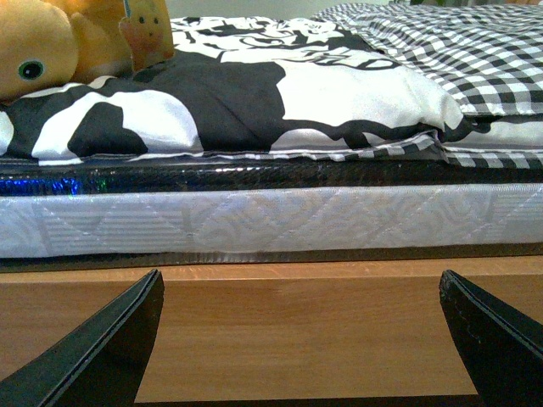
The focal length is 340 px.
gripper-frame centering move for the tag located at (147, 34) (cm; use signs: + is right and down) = -12.5, -5.3
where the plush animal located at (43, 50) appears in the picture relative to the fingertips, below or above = above
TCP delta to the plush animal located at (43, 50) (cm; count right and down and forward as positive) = -18.1, -4.6, 20.2
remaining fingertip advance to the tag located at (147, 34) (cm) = 27.6
